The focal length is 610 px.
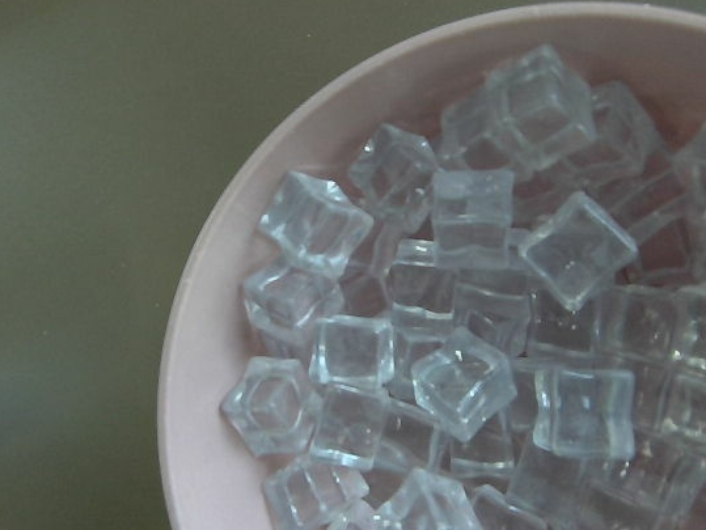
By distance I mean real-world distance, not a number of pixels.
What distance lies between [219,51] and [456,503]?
0.731 feet

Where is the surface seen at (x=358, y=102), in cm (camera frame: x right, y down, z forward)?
(0.2, -4.8, 18.1)

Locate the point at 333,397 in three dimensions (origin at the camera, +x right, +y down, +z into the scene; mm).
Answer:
(-6, 43, 197)

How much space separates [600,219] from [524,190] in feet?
0.078

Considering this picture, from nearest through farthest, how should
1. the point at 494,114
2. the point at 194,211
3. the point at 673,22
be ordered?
the point at 673,22, the point at 494,114, the point at 194,211

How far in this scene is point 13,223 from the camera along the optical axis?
313 millimetres

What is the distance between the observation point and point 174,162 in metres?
0.289

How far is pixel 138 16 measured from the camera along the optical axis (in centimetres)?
30.2

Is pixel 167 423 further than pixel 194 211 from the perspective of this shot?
No

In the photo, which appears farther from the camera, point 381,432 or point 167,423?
point 381,432

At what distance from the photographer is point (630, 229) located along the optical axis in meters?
0.175

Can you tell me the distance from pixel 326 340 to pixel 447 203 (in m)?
0.059

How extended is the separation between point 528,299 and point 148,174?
0.193 m

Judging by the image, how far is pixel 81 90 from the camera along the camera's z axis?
1.011 ft

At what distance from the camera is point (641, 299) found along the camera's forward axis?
0.177 meters

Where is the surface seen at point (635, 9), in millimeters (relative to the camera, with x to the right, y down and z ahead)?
(71, -64, 154)

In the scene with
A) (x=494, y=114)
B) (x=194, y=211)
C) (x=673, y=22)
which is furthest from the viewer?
(x=194, y=211)

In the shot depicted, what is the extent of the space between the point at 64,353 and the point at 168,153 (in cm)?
11.1

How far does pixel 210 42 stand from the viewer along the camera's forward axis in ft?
0.948

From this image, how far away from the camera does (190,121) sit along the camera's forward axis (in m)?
0.288

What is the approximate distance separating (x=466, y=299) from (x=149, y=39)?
0.212 m

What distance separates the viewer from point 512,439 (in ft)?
0.624

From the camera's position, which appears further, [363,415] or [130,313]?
[130,313]
